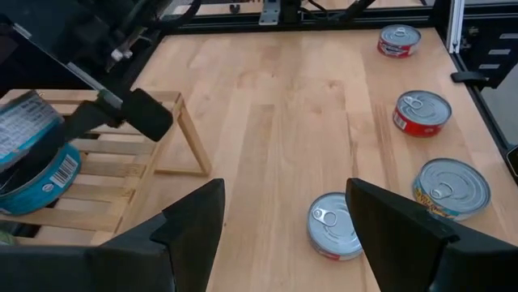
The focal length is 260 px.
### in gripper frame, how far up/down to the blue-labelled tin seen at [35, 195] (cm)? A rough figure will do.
6 centimeters down

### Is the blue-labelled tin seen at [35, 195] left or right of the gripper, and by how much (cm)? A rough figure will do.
21 centimeters to the left

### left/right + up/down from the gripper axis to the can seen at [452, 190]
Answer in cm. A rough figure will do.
25 centimeters to the right; 12 centimeters down

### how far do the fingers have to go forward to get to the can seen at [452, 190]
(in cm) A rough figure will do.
22 centimeters

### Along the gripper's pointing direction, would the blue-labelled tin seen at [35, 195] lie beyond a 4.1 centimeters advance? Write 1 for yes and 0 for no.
1

